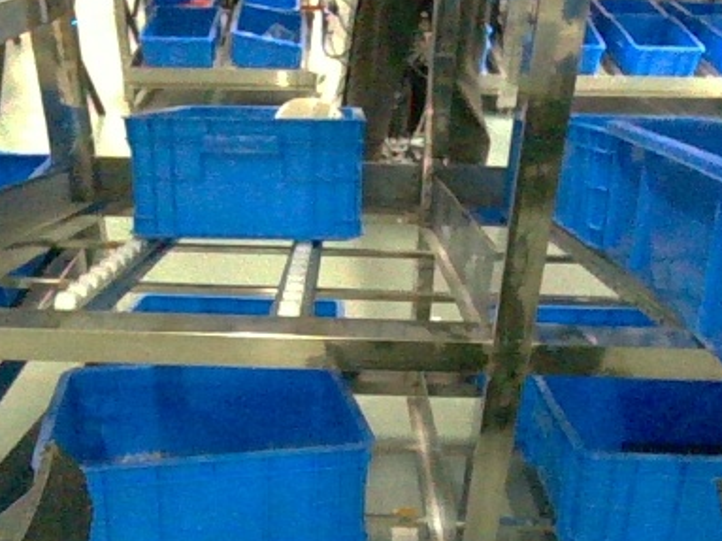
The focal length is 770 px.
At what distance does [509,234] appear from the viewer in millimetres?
706

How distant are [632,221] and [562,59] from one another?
1.139 feet

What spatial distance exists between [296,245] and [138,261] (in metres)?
0.21

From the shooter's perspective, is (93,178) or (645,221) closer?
(645,221)

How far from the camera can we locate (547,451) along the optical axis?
1.11 m

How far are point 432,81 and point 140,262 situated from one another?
615mm

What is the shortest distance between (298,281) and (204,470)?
0.26 meters

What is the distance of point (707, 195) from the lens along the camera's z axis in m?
0.70

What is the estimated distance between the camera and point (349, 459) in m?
0.97

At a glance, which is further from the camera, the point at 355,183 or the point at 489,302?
the point at 355,183

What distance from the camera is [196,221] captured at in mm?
1026

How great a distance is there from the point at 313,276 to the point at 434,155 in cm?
46.6

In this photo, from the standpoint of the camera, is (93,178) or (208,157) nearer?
(208,157)

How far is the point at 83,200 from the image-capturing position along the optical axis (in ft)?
4.27

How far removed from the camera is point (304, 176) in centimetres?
102.5

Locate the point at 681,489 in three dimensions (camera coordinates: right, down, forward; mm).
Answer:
(423, 290, 1000)

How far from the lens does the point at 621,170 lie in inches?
37.29

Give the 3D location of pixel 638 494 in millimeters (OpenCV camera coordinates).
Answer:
(366, 298, 998)

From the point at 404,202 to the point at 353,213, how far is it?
0.36 m

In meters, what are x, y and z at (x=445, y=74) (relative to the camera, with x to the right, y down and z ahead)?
(0.142, -0.327, 1.309)

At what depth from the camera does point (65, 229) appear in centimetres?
119.3
